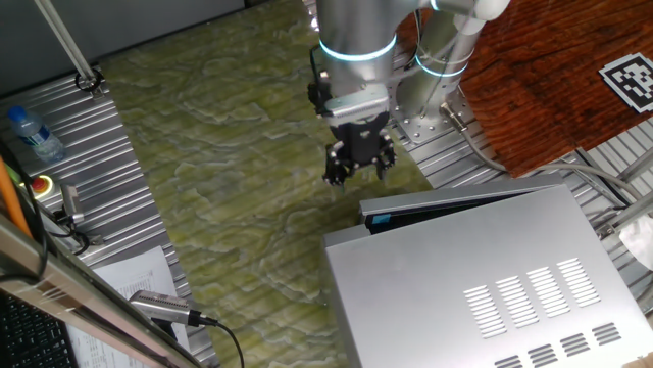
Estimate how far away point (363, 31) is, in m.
0.558
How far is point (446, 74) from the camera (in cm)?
107.7
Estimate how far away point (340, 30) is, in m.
0.561
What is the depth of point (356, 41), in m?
0.569
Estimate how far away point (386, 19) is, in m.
0.561
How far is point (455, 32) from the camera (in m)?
0.966
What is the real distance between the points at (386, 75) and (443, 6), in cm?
11.0
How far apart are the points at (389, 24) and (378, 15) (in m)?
0.027
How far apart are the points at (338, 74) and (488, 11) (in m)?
0.198
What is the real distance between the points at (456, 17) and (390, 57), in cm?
38.4
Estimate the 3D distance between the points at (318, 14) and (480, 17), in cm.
20.0
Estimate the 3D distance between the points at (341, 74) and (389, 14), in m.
0.098
